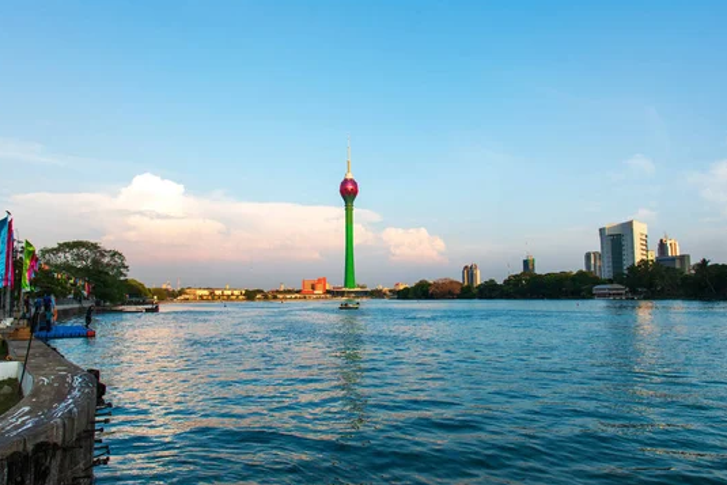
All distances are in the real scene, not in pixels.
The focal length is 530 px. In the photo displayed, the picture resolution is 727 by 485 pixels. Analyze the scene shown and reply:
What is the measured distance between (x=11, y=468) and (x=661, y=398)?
16603 mm

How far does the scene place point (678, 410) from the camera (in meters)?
14.5

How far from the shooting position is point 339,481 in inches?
371

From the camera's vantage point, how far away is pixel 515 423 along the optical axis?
523 inches

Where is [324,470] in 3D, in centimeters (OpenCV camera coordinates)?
(-73, 427, 1003)

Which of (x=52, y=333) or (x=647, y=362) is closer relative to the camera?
(x=647, y=362)

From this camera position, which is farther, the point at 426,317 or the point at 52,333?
the point at 426,317

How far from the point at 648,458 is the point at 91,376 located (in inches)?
492

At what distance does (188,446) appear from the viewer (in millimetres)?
11704

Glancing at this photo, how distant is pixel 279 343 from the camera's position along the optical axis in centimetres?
3773

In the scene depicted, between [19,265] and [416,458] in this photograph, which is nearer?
[416,458]

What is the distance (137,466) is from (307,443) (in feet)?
11.2

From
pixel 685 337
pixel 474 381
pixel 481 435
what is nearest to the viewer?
pixel 481 435

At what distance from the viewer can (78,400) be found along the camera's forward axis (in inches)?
380

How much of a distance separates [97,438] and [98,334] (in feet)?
120

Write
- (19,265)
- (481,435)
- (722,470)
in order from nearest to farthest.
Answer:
(722,470)
(481,435)
(19,265)

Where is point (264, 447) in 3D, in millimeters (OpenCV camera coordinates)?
(-2116, 4397, 11517)

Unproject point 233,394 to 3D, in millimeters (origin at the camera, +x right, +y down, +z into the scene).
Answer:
(-4298, 5034, 17770)

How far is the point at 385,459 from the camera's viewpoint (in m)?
10.6

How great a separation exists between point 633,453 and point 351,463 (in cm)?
577

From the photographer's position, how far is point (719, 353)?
2693 centimetres

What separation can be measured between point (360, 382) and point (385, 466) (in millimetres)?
9781

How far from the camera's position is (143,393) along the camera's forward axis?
18.2m
